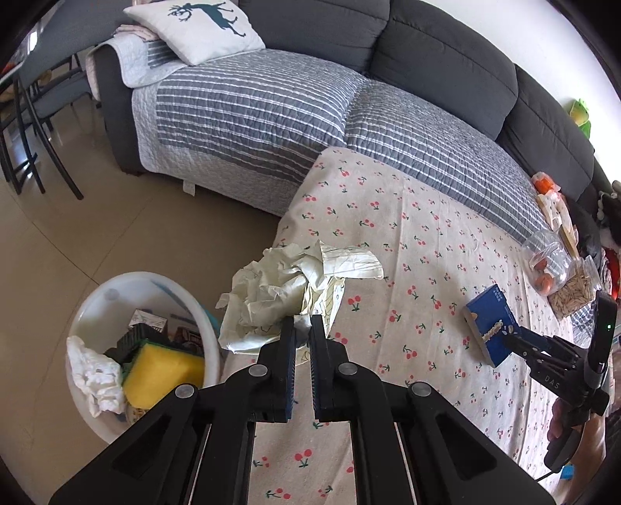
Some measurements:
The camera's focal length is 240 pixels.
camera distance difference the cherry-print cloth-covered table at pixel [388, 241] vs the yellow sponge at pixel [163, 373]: 118 millimeters
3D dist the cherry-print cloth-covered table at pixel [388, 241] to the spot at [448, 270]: 96 millimeters
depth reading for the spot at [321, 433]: 154 millimeters
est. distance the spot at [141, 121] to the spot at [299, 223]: 536 millimeters
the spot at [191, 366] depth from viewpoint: 178 millimeters
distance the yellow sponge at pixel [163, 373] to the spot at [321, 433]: 137 millimeters
